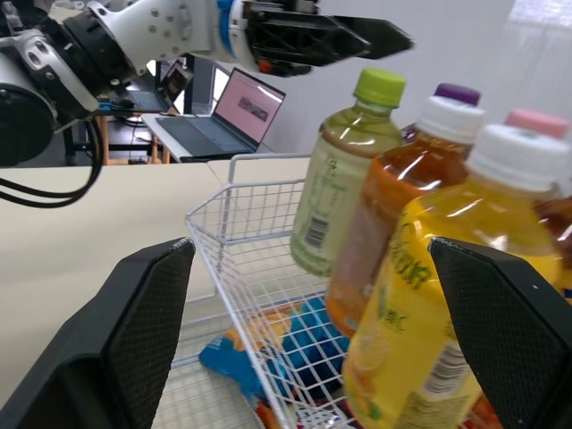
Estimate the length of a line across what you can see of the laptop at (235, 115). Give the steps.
True size ≈ 33.9 cm
Edge pixels: (185, 149), (277, 89)
Apparent size = √((277 − 185)² + (149 − 89)²) = 110 px
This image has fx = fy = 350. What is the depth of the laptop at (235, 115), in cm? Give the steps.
Depth = focal length × true size / apparent size = 350 × 33.9 / 110 = 107.9 cm
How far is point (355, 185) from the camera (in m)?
0.245
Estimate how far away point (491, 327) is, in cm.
7.5
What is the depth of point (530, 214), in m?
0.131
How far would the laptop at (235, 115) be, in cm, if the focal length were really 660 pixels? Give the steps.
Depth = focal length × true size / apparent size = 660 × 33.9 / 110 = 203.4 cm
